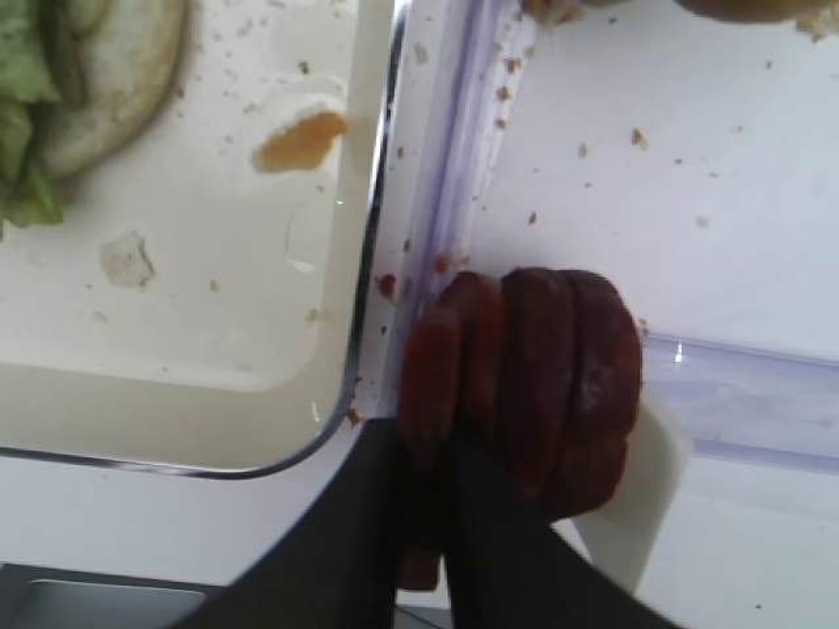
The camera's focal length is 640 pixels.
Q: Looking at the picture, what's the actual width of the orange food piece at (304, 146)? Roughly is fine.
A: 1 centimetre
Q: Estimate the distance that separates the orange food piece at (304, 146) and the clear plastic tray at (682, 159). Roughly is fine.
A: About 9 centimetres, straight-line.
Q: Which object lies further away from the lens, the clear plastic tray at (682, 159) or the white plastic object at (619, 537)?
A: Looks like the clear plastic tray.
